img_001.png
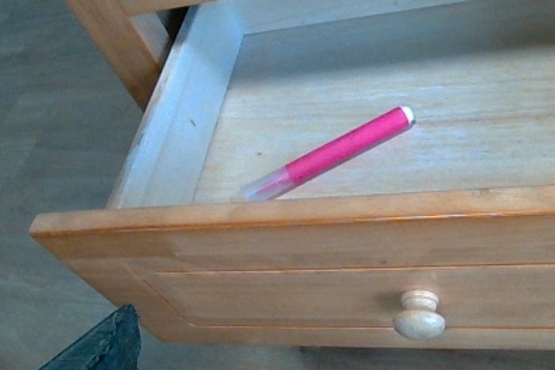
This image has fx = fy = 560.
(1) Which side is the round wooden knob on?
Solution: Right
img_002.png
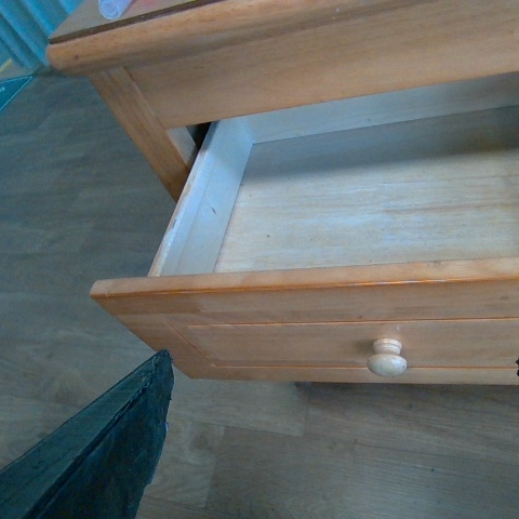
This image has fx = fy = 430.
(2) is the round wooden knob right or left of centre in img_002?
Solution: Right
